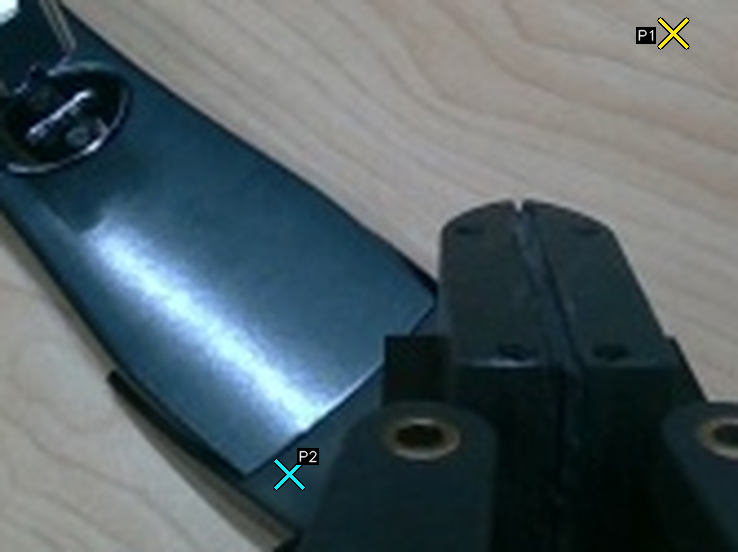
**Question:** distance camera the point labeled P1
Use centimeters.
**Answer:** 20.6

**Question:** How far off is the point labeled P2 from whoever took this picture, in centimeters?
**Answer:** 14.9

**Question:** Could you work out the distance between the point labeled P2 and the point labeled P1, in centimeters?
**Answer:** 12.9

